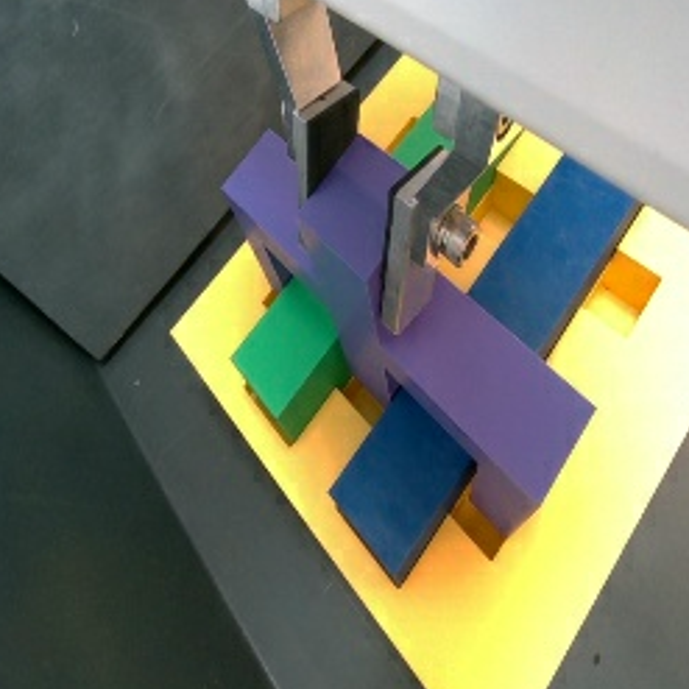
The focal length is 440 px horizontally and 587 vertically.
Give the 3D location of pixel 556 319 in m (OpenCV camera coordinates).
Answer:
(0.091, -0.008, 0.188)

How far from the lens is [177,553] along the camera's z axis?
252 mm

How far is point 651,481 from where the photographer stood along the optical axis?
18.3 centimetres

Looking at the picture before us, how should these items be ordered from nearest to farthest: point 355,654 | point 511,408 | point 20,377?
point 511,408
point 355,654
point 20,377

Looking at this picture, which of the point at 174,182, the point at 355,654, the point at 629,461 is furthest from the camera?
the point at 174,182

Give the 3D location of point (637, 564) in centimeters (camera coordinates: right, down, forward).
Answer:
(14.7, 8.3, 21.9)

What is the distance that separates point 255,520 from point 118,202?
0.20m

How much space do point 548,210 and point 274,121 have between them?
0.24 meters

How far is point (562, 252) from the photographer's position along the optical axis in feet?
0.65

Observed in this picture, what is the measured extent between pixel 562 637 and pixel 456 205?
0.450ft

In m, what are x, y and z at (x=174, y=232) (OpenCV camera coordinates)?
(-0.133, -0.065, 0.338)

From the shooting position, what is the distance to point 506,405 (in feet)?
0.50

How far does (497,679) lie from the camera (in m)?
0.17

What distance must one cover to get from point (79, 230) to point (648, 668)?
0.39 meters

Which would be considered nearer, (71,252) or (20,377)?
(20,377)

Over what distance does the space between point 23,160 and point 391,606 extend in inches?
12.71

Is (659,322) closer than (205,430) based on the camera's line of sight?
Yes

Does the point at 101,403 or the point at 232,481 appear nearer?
the point at 232,481

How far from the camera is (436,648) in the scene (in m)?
0.18

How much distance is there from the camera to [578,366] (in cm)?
20.7

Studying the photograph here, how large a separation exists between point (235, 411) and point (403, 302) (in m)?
0.13

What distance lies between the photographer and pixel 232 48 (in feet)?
1.12

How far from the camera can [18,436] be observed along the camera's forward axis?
224 millimetres
